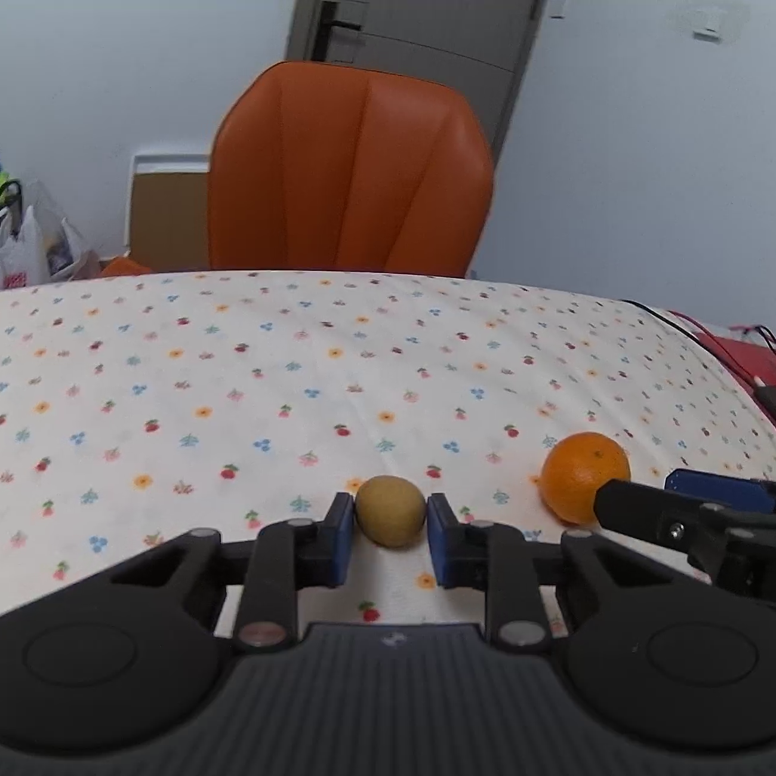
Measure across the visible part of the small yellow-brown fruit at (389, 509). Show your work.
Actual size ≈ 2.7 cm
Endpoints: (384, 547), (394, 476)
Size in pixels = sqrt((394 - 384)^2 + (547 - 476)^2) = 72 px
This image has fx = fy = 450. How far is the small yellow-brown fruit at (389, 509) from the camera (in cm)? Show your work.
Depth = focal length * actual size / size in pixels = 450 * 2.7 / 72 = 16.9 cm
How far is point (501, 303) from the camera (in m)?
0.34
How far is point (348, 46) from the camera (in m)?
1.19
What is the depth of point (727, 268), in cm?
75.8
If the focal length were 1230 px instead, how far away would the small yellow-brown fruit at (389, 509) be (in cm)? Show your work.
Depth = focal length * actual size / size in pixels = 1230 * 2.7 / 72 = 46.1 cm
